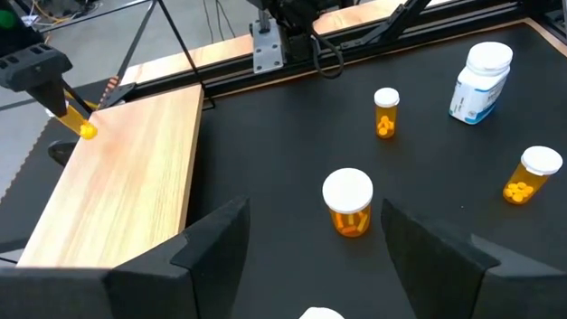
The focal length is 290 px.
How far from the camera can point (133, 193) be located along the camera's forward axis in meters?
0.350

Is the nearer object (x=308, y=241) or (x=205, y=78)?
(x=308, y=241)

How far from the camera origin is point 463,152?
33.0cm

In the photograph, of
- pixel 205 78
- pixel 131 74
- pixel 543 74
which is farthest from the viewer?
pixel 131 74

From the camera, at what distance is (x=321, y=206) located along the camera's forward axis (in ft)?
1.088

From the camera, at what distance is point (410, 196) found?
0.314 m

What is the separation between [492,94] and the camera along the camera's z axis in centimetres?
31.8

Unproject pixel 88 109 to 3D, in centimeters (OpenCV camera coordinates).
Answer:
(-32.2, -8.2, 48.5)

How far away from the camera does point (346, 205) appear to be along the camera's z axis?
25.5 cm

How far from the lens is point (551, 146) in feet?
1.010

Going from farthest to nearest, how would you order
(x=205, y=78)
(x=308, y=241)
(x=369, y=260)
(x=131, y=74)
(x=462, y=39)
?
(x=131, y=74), (x=205, y=78), (x=462, y=39), (x=308, y=241), (x=369, y=260)

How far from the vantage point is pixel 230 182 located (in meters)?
0.384

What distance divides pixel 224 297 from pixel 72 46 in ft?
12.640

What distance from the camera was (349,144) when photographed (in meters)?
0.376

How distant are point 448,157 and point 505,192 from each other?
0.066 meters

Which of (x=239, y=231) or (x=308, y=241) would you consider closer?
(x=239, y=231)

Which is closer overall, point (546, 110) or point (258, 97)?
point (546, 110)

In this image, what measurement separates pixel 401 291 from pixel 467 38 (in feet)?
1.297

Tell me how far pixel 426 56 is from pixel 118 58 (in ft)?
9.354

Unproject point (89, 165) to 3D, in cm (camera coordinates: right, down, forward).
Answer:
(-26.6, 0.9, 40.3)

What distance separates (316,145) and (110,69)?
2741 millimetres

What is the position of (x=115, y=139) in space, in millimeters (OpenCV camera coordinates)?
(-243, -29, 424)

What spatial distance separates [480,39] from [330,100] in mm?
248
